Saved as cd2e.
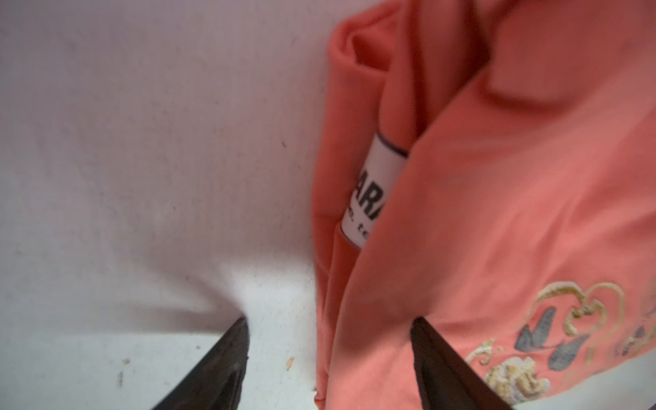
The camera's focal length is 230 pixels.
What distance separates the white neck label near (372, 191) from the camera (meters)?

~0.062 meters.

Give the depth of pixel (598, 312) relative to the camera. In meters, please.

~0.107 meters.

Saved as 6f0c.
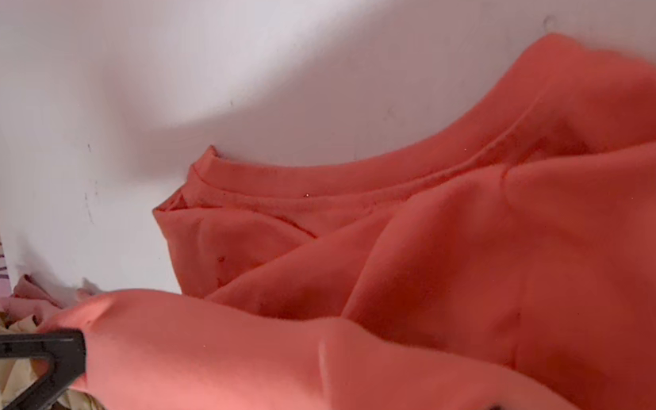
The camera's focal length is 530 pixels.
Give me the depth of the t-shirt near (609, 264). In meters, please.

~0.129 meters.

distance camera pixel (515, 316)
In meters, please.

~0.147 meters.

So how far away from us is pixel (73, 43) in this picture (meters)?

~0.395 meters.

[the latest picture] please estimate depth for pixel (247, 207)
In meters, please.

~0.256 meters.

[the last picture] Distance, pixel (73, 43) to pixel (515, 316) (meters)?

~0.372 meters.

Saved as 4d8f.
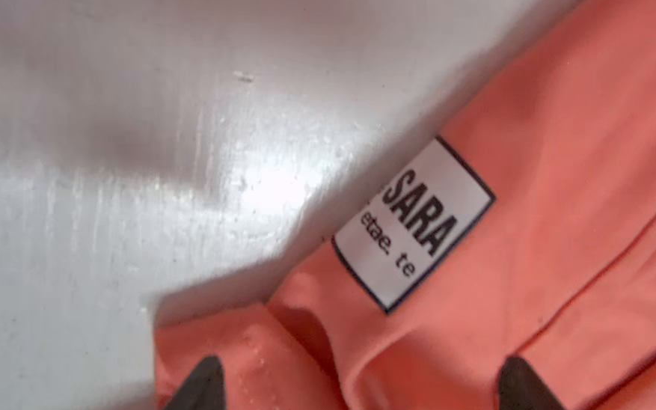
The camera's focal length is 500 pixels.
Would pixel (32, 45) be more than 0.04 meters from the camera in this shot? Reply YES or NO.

YES.

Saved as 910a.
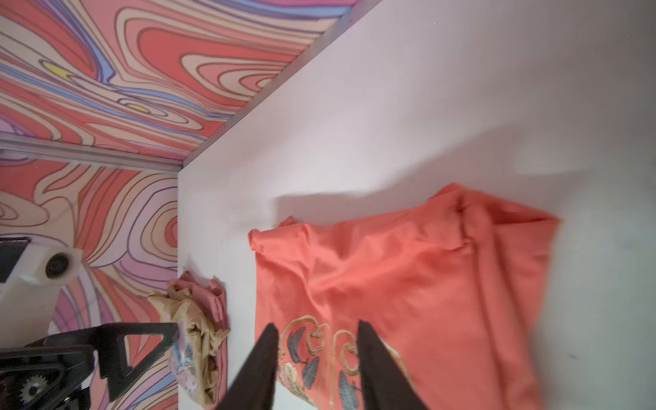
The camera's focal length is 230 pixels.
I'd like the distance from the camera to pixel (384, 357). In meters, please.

~0.072 meters.

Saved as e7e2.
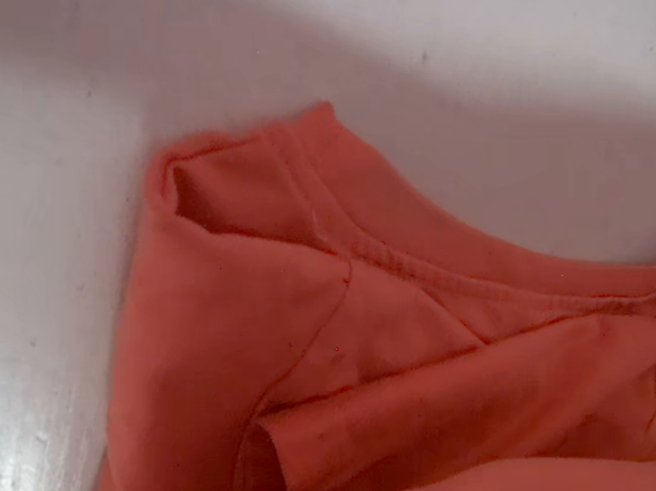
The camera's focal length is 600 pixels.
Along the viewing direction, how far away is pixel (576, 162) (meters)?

~0.190 meters.

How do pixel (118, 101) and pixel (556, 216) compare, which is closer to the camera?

Pixel (118, 101).

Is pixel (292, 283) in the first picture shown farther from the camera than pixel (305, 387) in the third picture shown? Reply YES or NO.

NO.

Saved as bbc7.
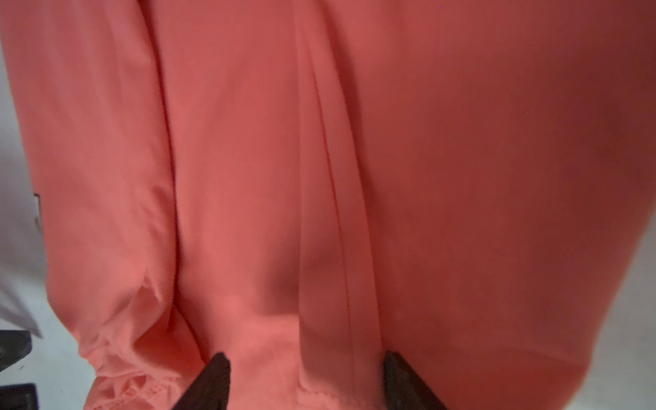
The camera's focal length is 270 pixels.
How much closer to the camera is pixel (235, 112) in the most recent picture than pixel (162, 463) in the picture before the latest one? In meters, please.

0.045 meters.

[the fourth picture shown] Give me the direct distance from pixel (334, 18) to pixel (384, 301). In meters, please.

~0.293 meters.

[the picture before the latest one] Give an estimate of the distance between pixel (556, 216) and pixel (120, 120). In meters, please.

~0.136 meters.

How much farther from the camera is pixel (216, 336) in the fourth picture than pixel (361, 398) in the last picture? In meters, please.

0.300 meters.

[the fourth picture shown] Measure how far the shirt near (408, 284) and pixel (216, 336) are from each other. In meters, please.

~0.365 meters.

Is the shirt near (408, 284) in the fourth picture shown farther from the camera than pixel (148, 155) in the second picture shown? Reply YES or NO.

NO.

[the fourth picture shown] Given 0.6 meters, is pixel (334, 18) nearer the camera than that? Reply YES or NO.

YES.

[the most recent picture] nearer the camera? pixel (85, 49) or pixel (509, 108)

Pixel (509, 108).

